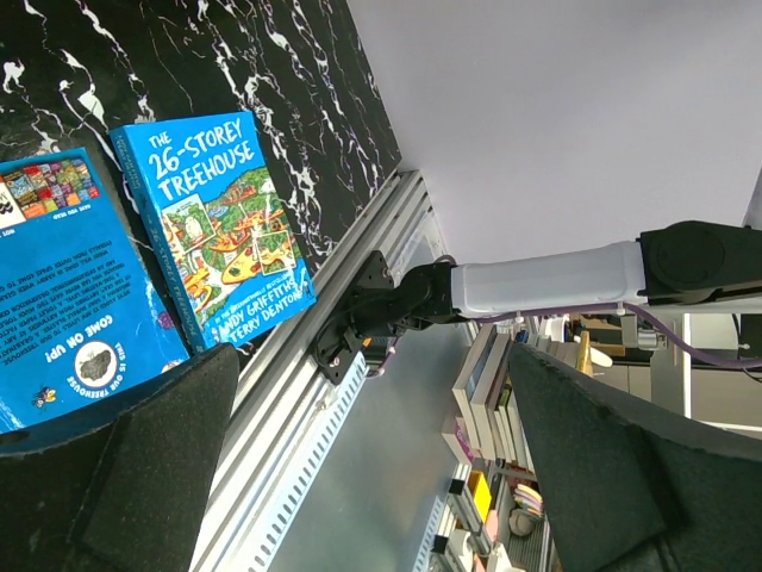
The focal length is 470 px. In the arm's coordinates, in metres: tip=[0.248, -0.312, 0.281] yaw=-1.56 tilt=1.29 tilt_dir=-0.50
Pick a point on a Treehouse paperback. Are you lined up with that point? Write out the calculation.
Treehouse paperback: pixel (212, 213)
Going straight down, the gripper lands at: (37, 345)
Offset right in the image ≈ 0.131 m
Offset up in the image ≈ 0.116 m
Image right, in the arm's axes = (cos(yaw), sin(yaw)) = (cos(-1.56), sin(-1.56)) = (0.011, -1.000)
Image up, in the arm's axes = (-sin(yaw), cos(yaw)) = (1.000, 0.011)
Move = offset right × image right + offset up × image up = 0.131 × (0.011, -1.000) + 0.116 × (1.000, 0.011) = (0.117, -0.130) m
Target = tip + move = (0.248, -0.312) + (0.117, -0.130) = (0.365, -0.442) m
Length of the move = √(0.117² + (-0.130)²) = 0.175 m
Lined up (within 0.02 m)? 0.175 ≥ 0.02, so no
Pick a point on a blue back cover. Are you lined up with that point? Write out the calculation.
Blue back cover: pixel (88, 333)
Going straight down, the gripper lands at: (37, 345)
Offset right in the image ≈ 0.031 m
Offset up in the image ≈ 0.009 m
Image right, in the arm's axes = (cos(yaw), sin(yaw)) = (cos(-1.56), sin(-1.56)) = (0.011, -1.000)
Image up, in the arm's axes = (-sin(yaw), cos(yaw)) = (1.000, 0.011)
Move = offset right × image right + offset up × image up = 0.031 × (0.011, -1.000) + 0.009 × (1.000, 0.011) = (0.009, -0.031) m
Target = tip + move = (0.248, -0.312) + (0.009, -0.031) = (0.257, -0.343) m
Length of the move = √(0.009² + (-0.031)²) = 0.032 m
Lined up (within 0.02 m)? 0.032 ≥ 0.02, so no
